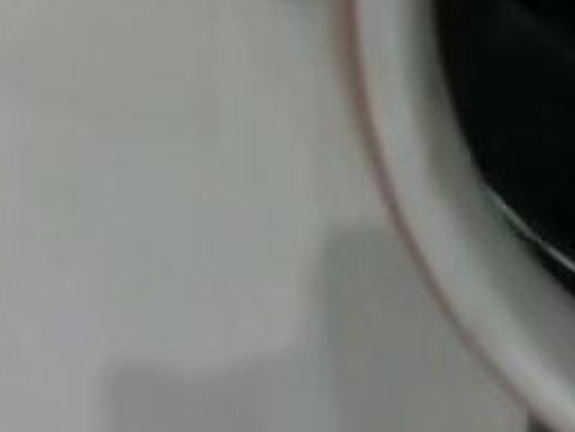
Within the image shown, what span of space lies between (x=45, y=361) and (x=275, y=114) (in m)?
0.053

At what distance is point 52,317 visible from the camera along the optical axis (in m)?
0.206

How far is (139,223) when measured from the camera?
0.657ft

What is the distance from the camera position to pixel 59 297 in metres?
0.205

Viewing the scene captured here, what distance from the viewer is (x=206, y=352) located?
8.03 inches

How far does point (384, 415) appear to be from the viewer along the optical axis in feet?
0.662

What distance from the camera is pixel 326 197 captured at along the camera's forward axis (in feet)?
0.639

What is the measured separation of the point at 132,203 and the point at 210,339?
2.3 centimetres

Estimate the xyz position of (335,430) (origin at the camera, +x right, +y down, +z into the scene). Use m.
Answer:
(0.007, 0.032, 0.204)

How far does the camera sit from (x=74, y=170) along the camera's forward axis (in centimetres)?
20.0

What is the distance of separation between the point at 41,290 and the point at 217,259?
1.08 inches

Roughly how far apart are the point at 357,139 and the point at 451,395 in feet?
0.133

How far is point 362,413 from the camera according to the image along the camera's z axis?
202 mm

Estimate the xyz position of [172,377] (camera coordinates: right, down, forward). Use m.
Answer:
(-0.017, 0.024, 0.206)

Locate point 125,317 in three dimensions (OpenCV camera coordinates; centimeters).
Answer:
(-2.4, 1.5, 20.5)

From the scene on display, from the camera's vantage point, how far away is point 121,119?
197 millimetres
